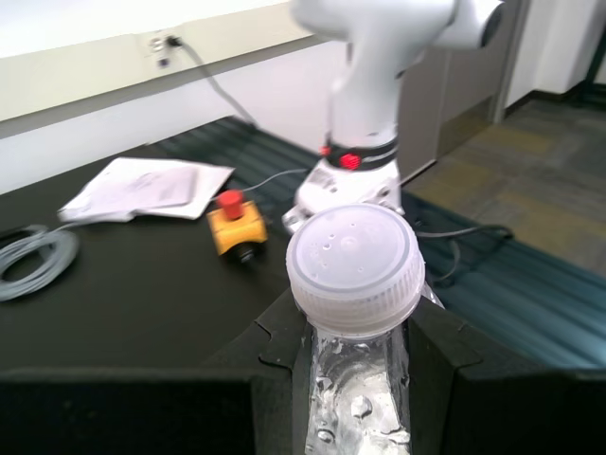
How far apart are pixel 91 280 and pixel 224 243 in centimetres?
22.3

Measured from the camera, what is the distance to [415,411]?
0.077m

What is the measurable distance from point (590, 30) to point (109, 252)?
10.056ft

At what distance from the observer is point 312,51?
1265 millimetres

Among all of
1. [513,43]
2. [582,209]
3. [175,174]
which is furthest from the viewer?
[513,43]

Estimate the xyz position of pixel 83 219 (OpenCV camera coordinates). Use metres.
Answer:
(-0.432, -0.017, 0.693)

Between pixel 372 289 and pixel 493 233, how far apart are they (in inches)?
23.50

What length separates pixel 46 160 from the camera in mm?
876

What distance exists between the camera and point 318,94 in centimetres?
135.6

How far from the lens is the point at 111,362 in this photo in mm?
456

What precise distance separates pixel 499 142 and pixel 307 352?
2588mm

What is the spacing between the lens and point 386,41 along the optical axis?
1.405 feet

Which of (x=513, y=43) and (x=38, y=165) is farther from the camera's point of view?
(x=513, y=43)

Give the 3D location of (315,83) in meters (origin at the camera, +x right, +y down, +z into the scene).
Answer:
(0.012, -0.520, 1.330)

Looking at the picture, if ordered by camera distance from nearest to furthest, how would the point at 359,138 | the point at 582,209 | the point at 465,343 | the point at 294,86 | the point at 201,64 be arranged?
the point at 465,343 < the point at 359,138 < the point at 201,64 < the point at 294,86 < the point at 582,209

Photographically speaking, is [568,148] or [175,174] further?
[568,148]

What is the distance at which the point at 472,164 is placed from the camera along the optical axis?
2.124m

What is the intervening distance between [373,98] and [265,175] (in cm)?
35.8

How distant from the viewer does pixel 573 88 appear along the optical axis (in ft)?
8.744

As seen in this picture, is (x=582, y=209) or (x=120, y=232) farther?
(x=582, y=209)

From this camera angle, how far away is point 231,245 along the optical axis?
1.845 feet

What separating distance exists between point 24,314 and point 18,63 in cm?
55.9

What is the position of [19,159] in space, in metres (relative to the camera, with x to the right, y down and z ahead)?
(-0.674, -0.157, 0.840)
